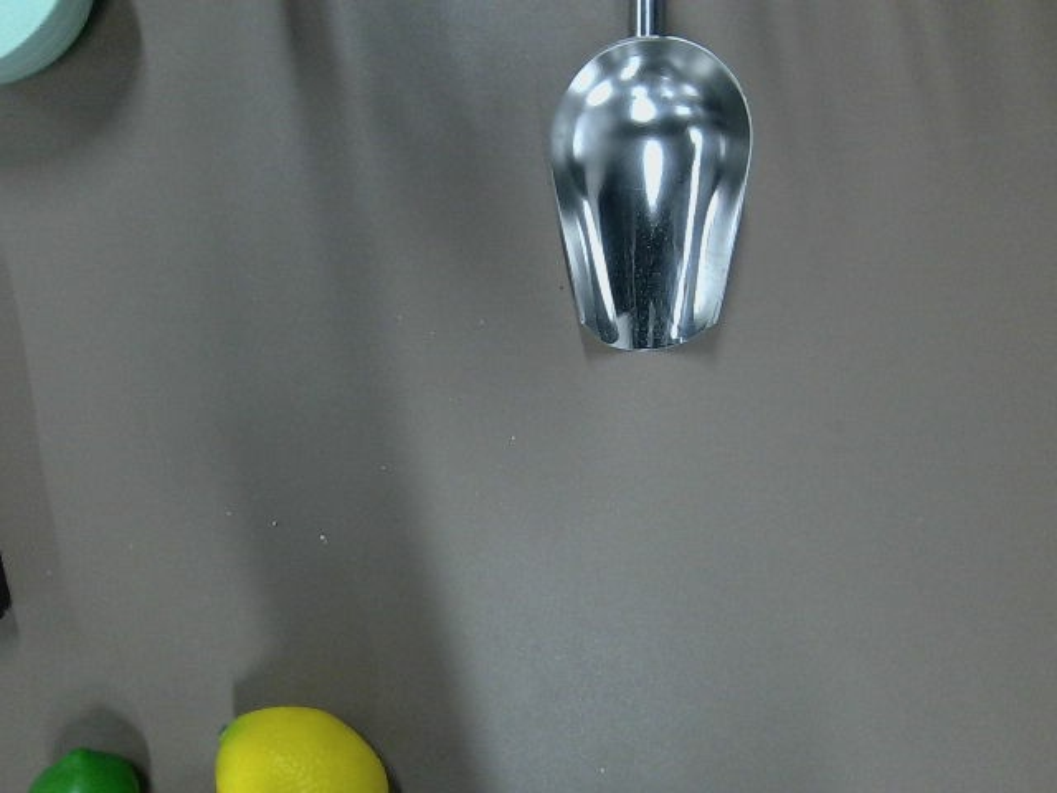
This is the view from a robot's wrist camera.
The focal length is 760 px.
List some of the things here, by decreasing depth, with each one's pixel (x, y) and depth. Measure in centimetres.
1. metal scoop: [651, 137]; 37.1 cm
2. yellow lemon: [271, 749]; 35.7 cm

